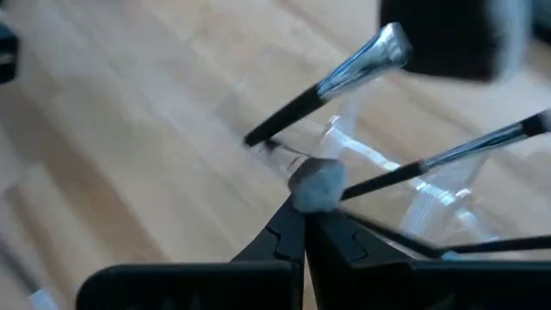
[request] What's the extra depth of the point at x=68, y=266 beyond the point at x=526, y=183?
[reply] 0.040 meters
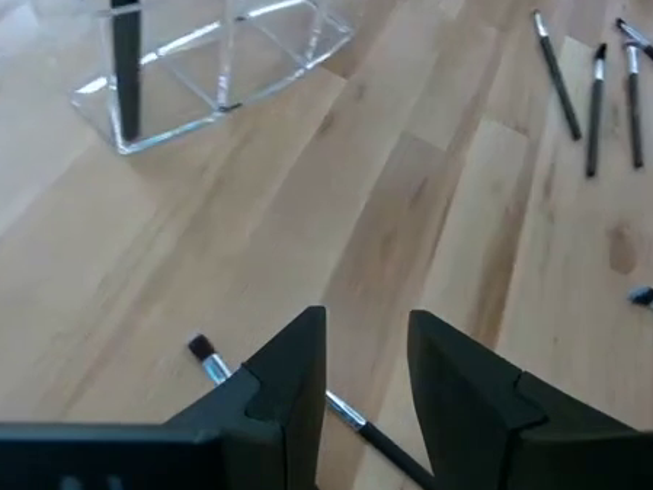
[request] What's the extra depth of the point at x=310, y=138 beyond the point at x=636, y=452?
[reply] 0.227 meters
